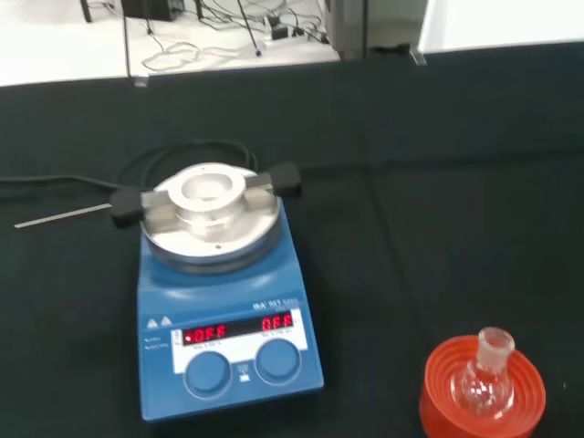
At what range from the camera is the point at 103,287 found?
2.022ft

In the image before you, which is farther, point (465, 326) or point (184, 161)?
point (184, 161)

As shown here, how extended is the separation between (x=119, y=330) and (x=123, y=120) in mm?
421

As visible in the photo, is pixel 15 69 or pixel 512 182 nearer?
pixel 512 182

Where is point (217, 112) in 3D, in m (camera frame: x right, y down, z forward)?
(-0.123, -0.172, 0.894)

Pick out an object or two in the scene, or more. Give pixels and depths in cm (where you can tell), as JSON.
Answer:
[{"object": "red ribbed ring stand", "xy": [440, 394]}, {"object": "small clear round-bottom flask", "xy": [484, 383]}, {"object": "blue hotplate stirrer", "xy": [224, 316], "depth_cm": 51.9}]

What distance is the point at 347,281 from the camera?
24.08 inches

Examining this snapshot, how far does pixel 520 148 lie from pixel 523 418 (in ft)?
1.49

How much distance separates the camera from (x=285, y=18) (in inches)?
115.40

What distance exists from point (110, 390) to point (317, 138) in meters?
0.46

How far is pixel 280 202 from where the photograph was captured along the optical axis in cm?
59.0

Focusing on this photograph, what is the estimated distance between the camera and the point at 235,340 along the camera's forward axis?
50.6cm

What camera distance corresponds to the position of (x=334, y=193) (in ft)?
2.39

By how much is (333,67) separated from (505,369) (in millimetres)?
683

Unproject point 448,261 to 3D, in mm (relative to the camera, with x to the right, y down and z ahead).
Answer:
(173, 47, 628)

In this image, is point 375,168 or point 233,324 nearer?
point 233,324

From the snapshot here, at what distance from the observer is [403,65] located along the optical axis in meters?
0.99

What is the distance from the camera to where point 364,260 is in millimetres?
634
